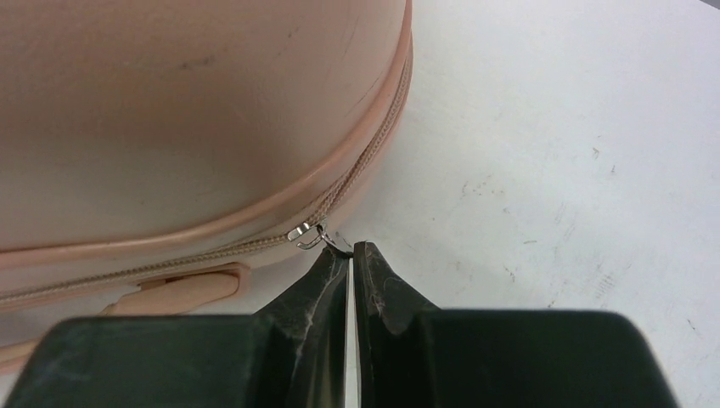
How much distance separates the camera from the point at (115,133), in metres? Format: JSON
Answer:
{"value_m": 0.098}
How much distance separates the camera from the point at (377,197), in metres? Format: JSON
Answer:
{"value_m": 0.240}
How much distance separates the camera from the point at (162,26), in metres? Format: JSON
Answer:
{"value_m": 0.090}
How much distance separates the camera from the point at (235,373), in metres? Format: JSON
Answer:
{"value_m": 0.036}
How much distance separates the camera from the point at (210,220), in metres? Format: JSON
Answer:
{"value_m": 0.135}
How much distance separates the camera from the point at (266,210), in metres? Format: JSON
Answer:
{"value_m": 0.141}
